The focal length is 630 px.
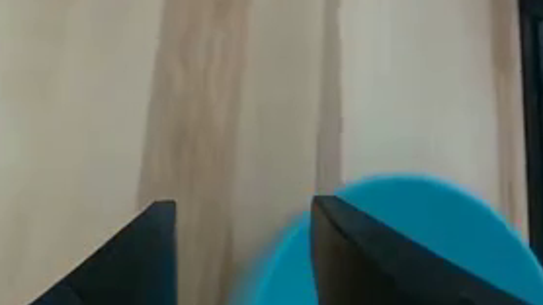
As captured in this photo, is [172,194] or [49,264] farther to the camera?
[172,194]

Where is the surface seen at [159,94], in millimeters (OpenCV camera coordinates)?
(-54, -27, 294)

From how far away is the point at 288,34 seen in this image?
1.103ft

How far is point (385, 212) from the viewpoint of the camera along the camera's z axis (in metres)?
0.276

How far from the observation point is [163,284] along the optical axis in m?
0.082

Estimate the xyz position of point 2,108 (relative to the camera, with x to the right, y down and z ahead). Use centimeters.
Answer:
(-11.5, -1.9, 25.8)

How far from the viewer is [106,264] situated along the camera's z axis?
0.254 ft

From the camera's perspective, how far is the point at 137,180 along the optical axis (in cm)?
28.2

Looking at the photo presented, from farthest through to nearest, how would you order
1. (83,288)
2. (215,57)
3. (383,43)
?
(383,43) > (215,57) > (83,288)

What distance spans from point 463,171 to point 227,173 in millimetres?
148

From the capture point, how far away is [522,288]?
0.292 m

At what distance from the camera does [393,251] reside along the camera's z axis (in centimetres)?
8.7

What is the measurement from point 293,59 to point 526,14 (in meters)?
0.179

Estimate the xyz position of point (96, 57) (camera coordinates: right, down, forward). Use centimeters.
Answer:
(-8.1, -4.3, 28.2)

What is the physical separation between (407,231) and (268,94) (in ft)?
0.307

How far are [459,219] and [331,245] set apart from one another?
0.202m

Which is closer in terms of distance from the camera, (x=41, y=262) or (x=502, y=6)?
(x=41, y=262)

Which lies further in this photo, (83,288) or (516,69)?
(516,69)

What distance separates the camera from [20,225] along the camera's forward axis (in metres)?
0.253

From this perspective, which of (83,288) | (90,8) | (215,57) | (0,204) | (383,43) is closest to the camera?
(83,288)

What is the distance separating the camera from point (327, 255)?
3.92 inches

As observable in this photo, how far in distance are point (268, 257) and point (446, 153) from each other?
17.5 centimetres

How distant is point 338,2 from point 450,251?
14.5cm
